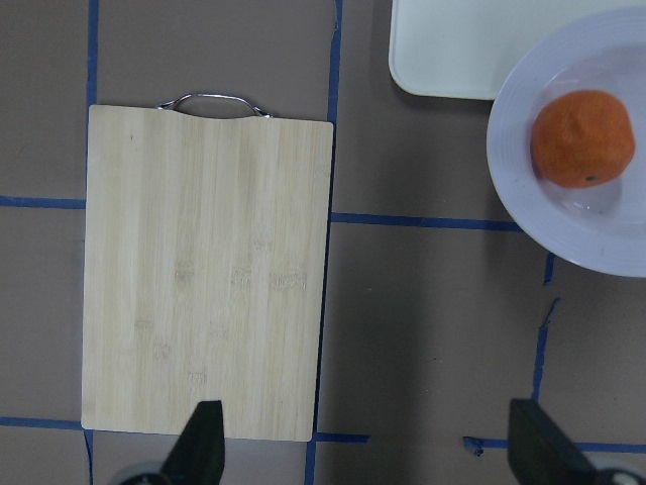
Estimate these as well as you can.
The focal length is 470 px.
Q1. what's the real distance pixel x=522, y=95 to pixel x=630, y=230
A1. 155 mm

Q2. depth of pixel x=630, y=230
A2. 412 mm

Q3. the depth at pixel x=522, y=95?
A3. 392 mm

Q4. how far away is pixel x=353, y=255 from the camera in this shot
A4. 485 mm

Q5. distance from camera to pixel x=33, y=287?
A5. 479 mm

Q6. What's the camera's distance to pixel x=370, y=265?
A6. 487 mm

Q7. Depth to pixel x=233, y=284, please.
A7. 471 mm

